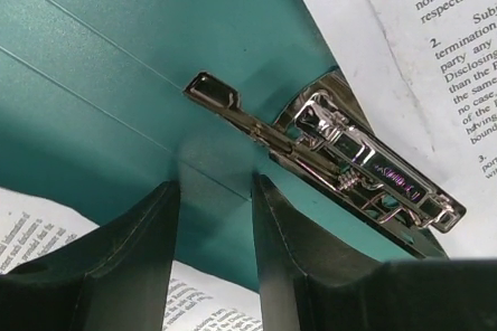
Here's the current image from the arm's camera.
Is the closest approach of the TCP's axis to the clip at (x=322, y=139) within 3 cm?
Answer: no
